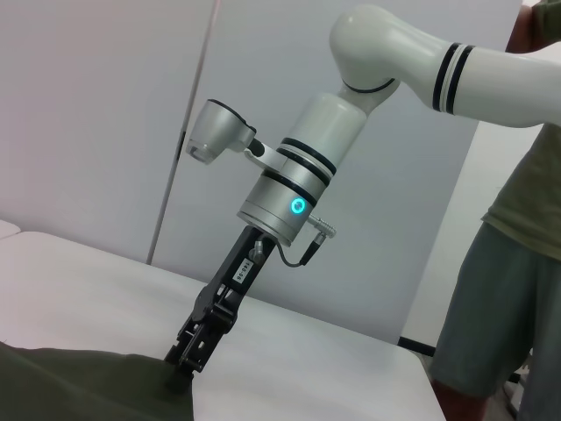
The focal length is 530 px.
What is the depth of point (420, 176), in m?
0.748
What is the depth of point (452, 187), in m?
0.753
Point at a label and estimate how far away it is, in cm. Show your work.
Position in the image: (246, 265)
Edges: (236, 281), (249, 261)
Size in pixels = sqrt((249 - 236)^2 + (281 - 261)^2) = 24 px
True size ≈ 2.0 cm
Distance = focal length * true size / size in pixels = 530 * 2.0 / 24 = 44.2 cm
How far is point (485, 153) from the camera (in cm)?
218.0
